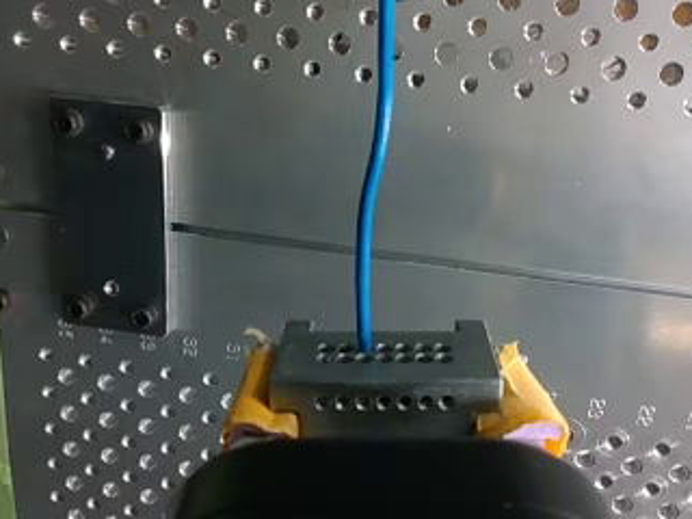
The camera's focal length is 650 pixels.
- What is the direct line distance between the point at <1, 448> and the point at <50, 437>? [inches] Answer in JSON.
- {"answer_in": 1.2}
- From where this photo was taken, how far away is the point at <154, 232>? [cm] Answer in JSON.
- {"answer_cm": 28.0}
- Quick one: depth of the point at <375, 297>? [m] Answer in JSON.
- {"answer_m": 0.274}
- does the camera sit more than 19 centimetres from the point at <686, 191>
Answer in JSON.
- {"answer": true}
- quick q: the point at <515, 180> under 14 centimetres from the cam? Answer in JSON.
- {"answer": false}
